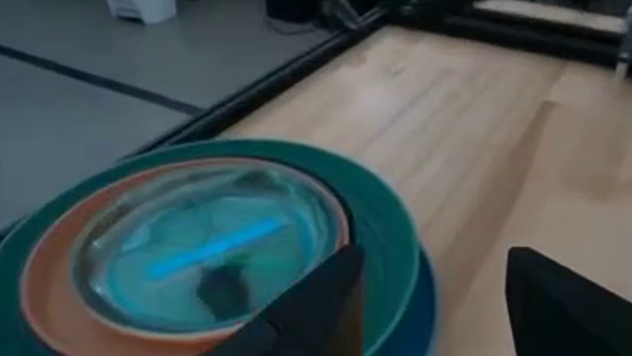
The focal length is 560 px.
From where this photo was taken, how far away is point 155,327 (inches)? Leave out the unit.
12
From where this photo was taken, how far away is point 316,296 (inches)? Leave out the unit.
3
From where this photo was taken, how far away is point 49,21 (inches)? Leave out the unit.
134
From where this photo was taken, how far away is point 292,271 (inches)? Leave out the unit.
14
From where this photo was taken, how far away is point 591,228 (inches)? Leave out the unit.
16
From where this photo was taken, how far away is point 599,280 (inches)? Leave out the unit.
14
